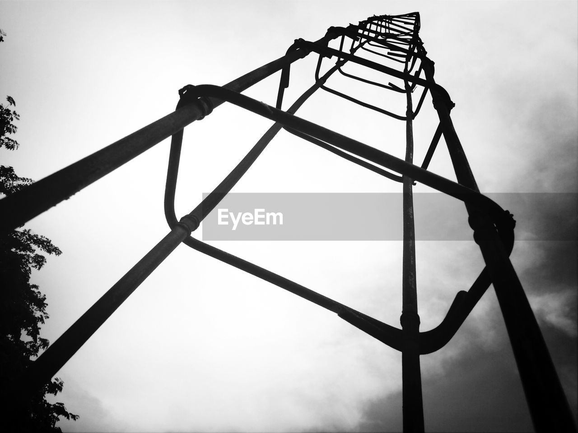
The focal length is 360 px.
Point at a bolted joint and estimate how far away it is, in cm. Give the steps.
Position in the image: (196, 99)
Edge pixels: (179, 90), (212, 112)
Size in the image = √((212 − 179)² + (112 − 90)²) = 40 px
Real size ≈ 9.0 cm
Distance = focal length × real size / size in the image = 360 × 9.0 / 40 = 81.0 cm
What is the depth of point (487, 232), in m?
0.680
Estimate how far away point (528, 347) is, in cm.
53.5
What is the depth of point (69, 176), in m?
0.543
